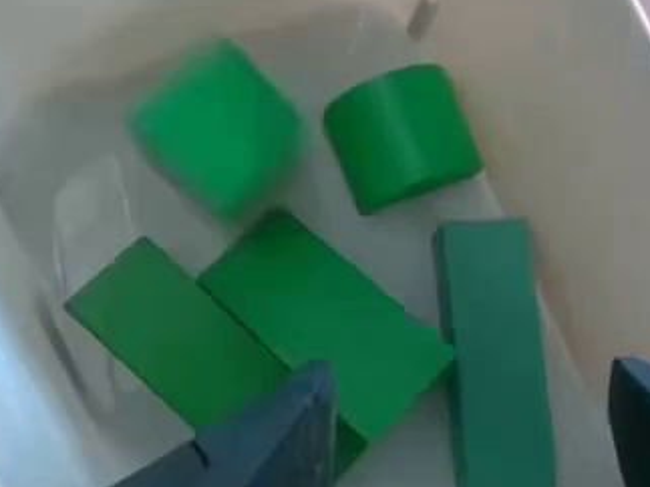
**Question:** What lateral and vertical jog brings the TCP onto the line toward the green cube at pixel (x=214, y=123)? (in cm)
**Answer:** 5.8 cm left; 3.5 cm up.

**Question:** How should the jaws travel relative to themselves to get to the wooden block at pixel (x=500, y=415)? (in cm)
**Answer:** 1.1 cm right; 4.0 cm down; 5.3 cm forward.

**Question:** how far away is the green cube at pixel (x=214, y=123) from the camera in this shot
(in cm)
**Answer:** 15.2 cm.

